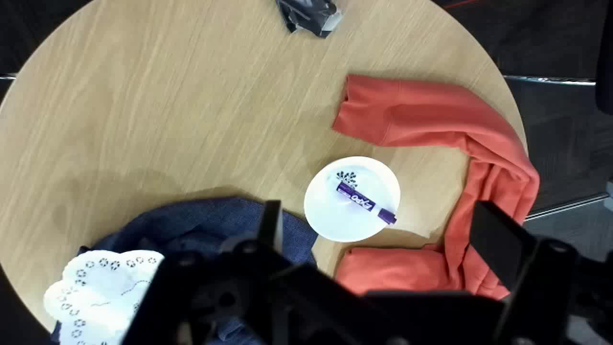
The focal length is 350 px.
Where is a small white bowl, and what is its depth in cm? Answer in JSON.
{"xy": [328, 218], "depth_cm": 57.6}
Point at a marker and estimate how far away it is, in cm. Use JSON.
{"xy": [355, 196], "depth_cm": 55.7}
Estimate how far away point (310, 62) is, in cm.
48.8
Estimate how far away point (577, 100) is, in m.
1.478
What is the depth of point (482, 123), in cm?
51.5
